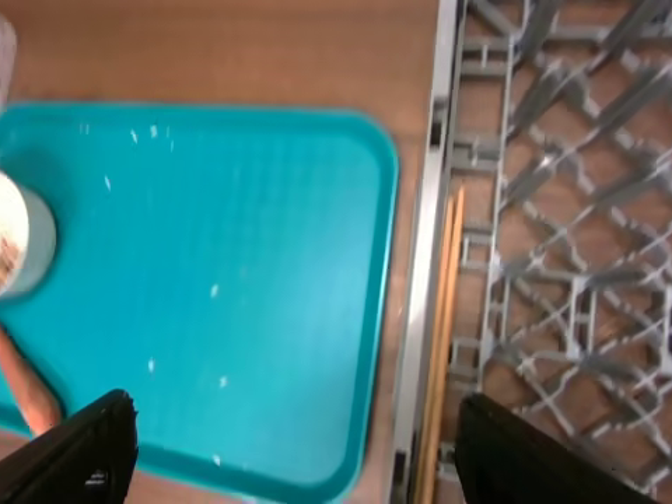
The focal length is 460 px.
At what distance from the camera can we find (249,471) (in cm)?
34.9

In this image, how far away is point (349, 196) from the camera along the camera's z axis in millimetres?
360

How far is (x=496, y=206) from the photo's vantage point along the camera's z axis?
32.8 centimetres

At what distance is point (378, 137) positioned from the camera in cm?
35.2

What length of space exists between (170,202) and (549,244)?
0.299m

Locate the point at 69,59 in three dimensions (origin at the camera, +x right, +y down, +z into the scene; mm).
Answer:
(-267, -193, 429)

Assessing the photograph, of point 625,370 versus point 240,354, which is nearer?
point 625,370

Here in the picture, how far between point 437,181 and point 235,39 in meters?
0.255

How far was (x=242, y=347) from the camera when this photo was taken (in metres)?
0.361

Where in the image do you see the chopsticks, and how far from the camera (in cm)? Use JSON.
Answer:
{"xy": [445, 322], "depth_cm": 30.9}

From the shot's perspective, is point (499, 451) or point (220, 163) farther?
point (220, 163)

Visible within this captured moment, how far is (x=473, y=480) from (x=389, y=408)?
0.256 metres

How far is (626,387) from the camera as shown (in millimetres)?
305

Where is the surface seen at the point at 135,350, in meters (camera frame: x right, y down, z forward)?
(-0.173, 0.085, 0.378)

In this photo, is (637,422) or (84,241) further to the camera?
(84,241)

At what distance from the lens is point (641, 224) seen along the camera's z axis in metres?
0.303

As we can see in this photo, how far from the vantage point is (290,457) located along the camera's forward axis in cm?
34.6

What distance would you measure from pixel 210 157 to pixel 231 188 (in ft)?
0.115
